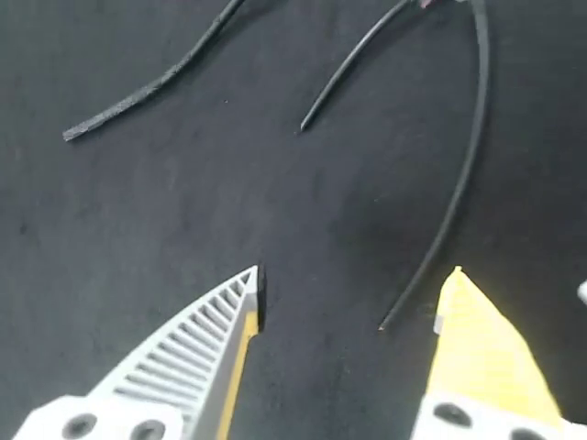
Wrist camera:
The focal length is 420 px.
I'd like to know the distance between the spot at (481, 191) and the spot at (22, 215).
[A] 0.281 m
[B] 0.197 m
B
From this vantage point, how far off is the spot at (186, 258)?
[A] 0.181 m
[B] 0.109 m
A
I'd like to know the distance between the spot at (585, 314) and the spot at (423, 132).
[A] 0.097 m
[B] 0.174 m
A
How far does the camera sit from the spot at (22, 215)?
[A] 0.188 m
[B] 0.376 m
A
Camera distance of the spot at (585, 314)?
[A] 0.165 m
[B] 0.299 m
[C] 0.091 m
A
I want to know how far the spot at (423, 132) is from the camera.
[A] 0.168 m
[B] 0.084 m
A
